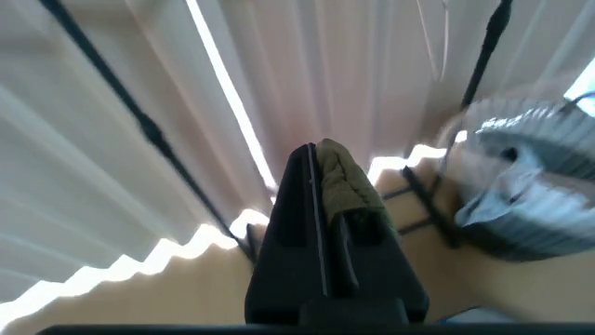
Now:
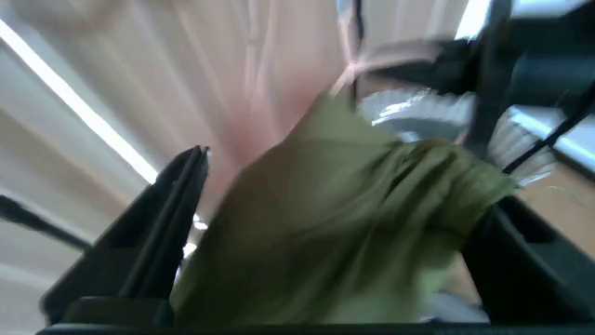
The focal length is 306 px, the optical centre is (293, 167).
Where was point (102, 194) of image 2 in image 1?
[204, 143]
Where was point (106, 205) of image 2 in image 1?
[204, 154]
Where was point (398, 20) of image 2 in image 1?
[533, 27]
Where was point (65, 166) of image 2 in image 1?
[184, 110]
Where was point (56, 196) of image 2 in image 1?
[170, 135]
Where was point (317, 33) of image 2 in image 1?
[443, 26]
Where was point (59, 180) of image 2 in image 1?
[176, 121]
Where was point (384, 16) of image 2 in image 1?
[520, 19]
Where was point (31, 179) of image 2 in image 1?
[157, 114]
